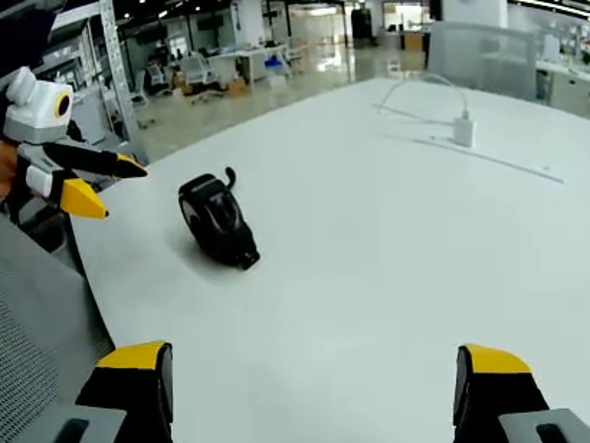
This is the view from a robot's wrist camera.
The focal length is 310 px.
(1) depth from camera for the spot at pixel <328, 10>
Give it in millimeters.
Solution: The camera is 4355 millimeters from the spot at pixel <328, 10>.
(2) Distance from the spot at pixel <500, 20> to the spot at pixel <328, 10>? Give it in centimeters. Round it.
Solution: It's about 290 centimeters.
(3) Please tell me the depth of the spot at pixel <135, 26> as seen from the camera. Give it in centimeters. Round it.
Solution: Its depth is about 408 centimeters.
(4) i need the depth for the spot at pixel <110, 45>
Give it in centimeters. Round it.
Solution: Depth: 76 centimeters.
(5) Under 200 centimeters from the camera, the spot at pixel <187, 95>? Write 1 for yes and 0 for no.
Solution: 0
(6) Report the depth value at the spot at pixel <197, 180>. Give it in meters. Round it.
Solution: Around 0.32 meters.
